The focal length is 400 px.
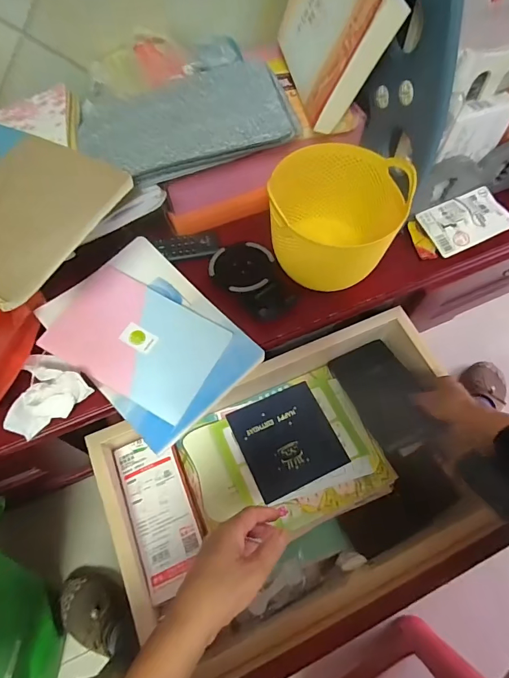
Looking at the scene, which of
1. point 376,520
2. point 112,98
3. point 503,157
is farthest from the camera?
point 376,520

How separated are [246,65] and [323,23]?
12.2 cm

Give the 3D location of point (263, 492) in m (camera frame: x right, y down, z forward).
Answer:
(0.013, 0.230, 0.600)

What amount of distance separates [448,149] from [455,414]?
0.355m

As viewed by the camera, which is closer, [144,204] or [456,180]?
[144,204]

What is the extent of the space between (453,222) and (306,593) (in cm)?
57.0

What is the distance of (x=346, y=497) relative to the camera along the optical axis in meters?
0.603

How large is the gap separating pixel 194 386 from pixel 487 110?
1.708 feet

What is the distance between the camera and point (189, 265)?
57.8 centimetres

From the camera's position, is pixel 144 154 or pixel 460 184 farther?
pixel 460 184

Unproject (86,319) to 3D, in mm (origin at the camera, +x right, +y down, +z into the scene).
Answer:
(-224, -26, 534)

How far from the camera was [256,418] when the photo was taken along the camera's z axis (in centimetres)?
65.1

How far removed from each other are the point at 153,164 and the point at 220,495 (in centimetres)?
45.6

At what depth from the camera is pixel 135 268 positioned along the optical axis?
568 mm

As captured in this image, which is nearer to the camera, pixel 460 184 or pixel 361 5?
pixel 361 5

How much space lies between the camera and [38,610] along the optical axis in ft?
1.953

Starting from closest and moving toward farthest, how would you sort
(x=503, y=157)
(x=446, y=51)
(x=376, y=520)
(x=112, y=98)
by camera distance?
(x=446, y=51) < (x=112, y=98) < (x=503, y=157) < (x=376, y=520)

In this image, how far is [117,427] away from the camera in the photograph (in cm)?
58.0

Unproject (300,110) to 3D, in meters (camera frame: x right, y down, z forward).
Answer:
(0.063, -0.313, 0.550)

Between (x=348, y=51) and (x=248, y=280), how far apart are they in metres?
0.290

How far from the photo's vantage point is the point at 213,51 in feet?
1.718

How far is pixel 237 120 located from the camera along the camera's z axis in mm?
479

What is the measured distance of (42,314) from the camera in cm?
53.2
